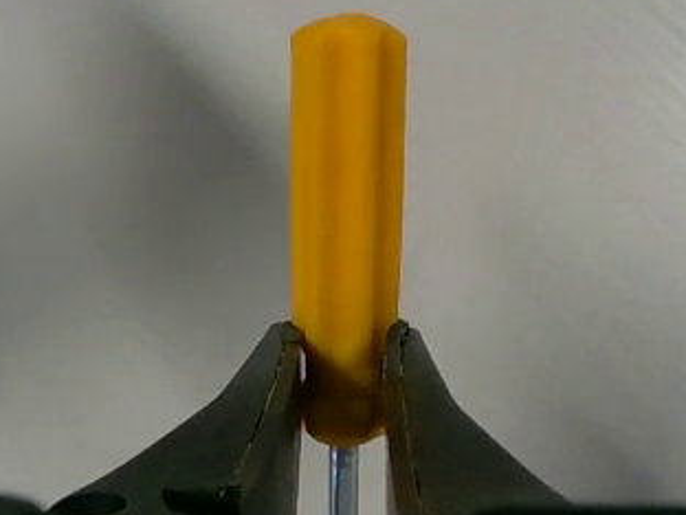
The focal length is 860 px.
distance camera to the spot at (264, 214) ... 35.9 cm
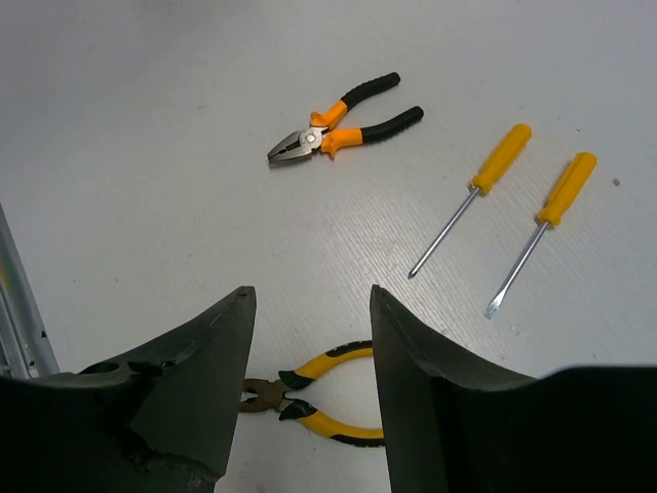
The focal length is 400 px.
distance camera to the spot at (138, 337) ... 32.6 cm
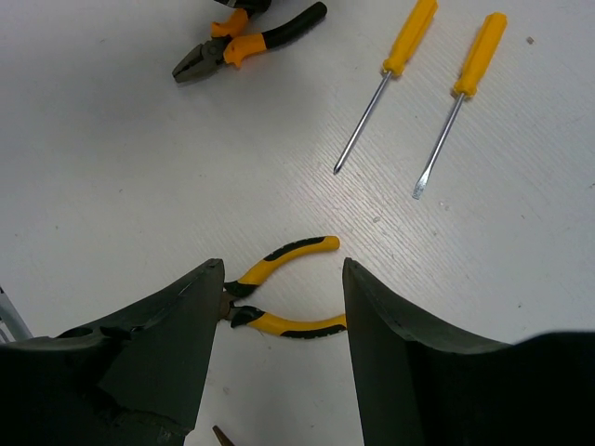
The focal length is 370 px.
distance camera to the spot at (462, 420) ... 5.2 cm
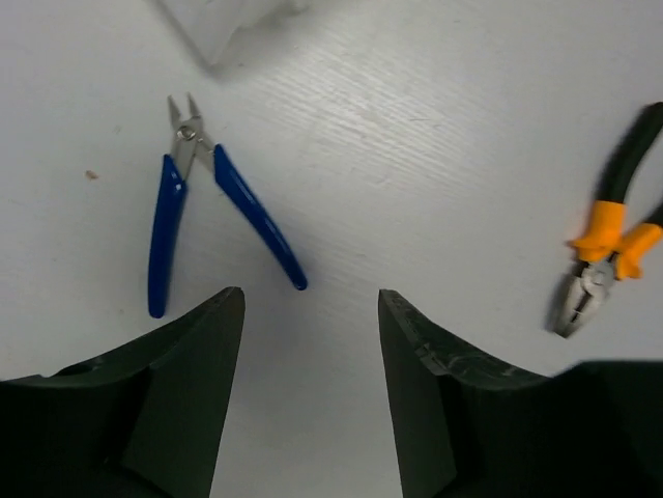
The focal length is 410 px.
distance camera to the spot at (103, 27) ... 20.7 cm
